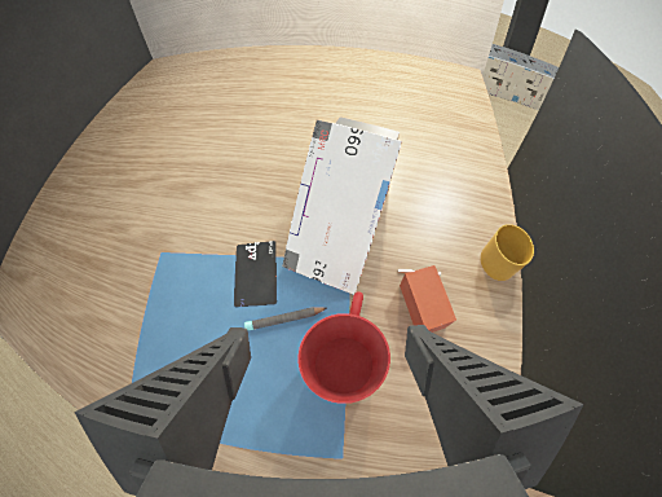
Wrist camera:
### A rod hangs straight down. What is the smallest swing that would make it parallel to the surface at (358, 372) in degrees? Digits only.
90

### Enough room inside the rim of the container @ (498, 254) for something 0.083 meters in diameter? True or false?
False.

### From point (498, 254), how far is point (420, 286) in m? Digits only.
0.107

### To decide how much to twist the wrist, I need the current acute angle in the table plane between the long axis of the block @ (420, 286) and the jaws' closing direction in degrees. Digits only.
77

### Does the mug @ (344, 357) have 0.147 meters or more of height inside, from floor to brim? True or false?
False.

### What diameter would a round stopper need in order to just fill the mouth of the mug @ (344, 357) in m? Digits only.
0.076

